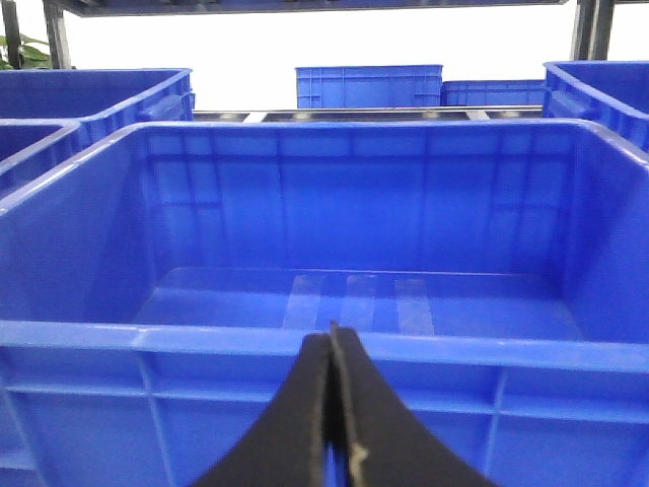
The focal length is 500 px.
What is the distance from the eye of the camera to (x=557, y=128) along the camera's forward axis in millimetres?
448

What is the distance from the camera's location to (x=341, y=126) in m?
0.46

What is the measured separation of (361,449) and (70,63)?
7.752 feet

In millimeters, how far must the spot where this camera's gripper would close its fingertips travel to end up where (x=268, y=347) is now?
75

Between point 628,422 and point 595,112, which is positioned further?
point 595,112

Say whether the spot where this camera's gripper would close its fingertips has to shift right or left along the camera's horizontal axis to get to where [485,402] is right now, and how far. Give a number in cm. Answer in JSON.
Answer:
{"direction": "right", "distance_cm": 6.1}

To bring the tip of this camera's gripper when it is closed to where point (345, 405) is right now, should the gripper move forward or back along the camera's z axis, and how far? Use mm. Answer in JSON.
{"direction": "back", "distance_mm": 34}

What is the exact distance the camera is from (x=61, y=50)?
2.01m

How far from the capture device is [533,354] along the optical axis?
18.1 cm

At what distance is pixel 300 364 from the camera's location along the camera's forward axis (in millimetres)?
96

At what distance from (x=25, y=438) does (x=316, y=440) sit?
0.20 m

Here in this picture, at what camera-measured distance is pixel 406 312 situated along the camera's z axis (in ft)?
1.54

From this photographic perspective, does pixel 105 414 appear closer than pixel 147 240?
Yes

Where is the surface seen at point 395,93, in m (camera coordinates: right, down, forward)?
(0.218, -0.405, 1.468)

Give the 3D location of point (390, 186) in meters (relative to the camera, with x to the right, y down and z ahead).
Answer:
(0.067, -0.044, 0.483)

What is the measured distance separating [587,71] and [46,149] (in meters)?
0.71

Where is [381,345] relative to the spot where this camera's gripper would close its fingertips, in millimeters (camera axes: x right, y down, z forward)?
(20, 11, 72)

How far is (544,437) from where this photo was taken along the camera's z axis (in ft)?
0.67

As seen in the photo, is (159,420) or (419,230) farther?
(419,230)

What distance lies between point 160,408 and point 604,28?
2097 mm

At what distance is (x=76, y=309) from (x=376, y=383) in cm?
35.2

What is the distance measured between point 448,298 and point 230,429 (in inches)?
12.43

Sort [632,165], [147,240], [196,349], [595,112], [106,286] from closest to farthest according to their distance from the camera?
[196,349] < [632,165] < [106,286] < [147,240] < [595,112]

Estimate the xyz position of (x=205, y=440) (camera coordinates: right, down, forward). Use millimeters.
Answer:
(-51, 91, 219)

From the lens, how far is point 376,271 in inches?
20.72

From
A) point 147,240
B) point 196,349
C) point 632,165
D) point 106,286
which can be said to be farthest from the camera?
point 147,240

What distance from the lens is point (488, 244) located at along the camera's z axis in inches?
19.77
